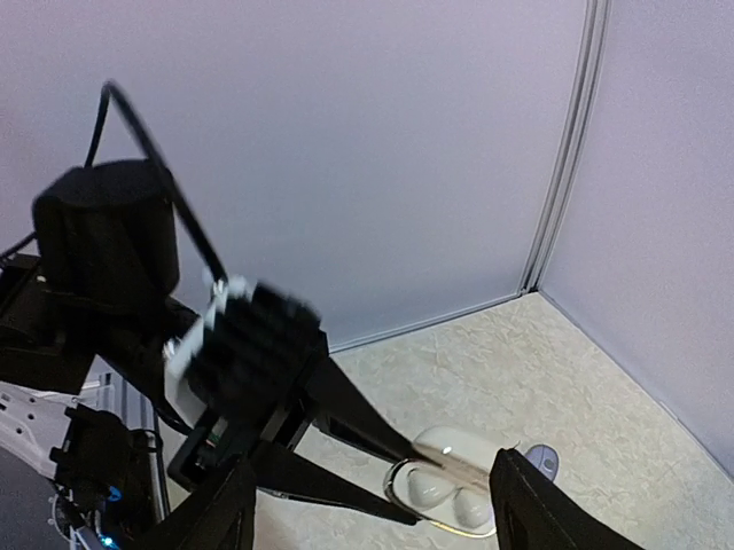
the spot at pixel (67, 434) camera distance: 25.9 cm
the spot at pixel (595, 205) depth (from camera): 60.1 cm
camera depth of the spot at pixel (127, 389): 48.1 cm
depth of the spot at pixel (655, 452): 42.5 cm
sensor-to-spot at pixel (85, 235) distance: 13.6 cm
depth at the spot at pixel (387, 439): 16.0 cm
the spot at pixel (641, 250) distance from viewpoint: 52.8 cm
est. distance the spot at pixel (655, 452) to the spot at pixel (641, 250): 31.8 cm
